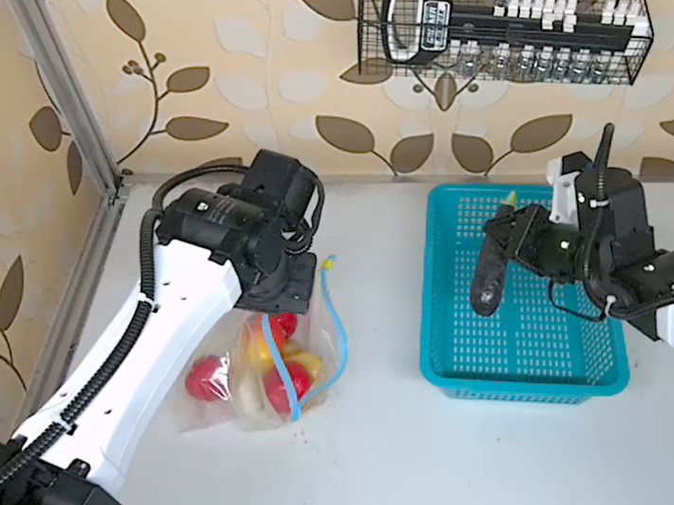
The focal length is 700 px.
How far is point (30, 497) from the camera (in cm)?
48.2
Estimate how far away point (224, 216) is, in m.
0.544
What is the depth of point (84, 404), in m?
0.451
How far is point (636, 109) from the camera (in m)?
1.152
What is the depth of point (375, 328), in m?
1.035
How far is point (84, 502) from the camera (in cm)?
41.0
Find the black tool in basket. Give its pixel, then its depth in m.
(417, 9), 0.835 m
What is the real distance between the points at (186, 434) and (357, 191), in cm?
49.5
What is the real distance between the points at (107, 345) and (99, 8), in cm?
72.0
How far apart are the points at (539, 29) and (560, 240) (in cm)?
26.3
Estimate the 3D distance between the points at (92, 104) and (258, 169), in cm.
67.4
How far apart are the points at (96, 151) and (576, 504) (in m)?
0.943
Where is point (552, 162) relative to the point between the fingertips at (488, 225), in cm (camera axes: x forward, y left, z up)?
-5.2, -7.0, 7.3
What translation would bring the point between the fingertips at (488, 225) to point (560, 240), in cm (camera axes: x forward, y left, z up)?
-11.9, -6.3, -2.0
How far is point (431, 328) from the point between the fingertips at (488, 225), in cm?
15.4
